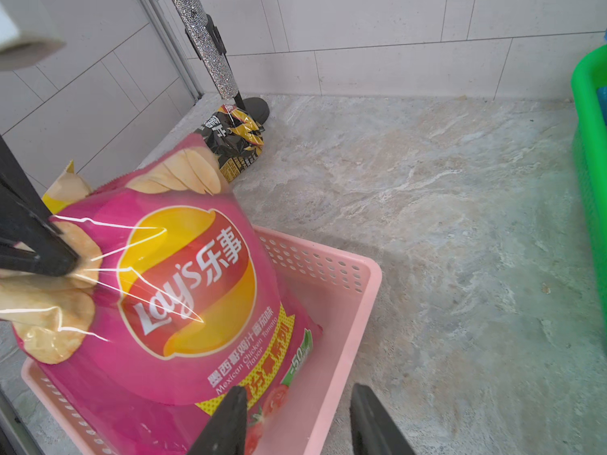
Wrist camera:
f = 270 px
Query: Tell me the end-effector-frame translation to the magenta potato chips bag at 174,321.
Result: 7.8 cm left / 2.9 cm down / 6.6 cm forward
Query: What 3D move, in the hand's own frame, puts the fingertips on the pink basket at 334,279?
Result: 3.9 cm right / 9.6 cm down / 20.8 cm forward
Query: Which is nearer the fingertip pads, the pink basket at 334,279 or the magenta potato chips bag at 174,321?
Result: the magenta potato chips bag
